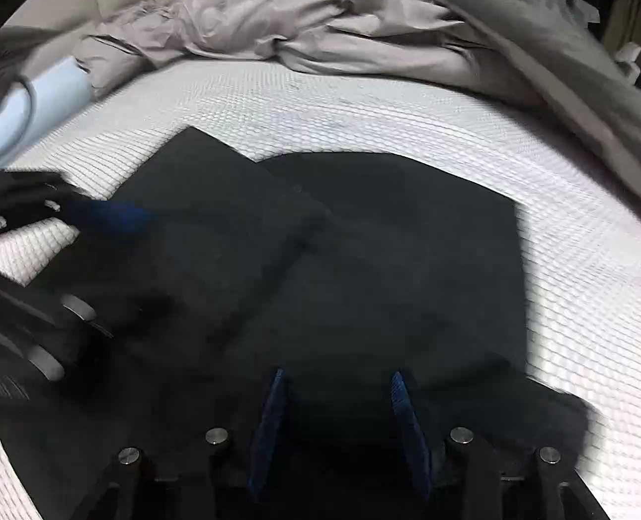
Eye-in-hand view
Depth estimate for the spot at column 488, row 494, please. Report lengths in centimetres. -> 4.3cm
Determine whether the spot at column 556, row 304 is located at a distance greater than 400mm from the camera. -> No
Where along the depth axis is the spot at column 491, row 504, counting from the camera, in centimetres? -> 4.0cm
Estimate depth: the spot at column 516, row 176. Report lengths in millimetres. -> 264mm
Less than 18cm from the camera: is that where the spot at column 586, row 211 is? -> No
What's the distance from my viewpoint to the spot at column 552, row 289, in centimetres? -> 17.4cm
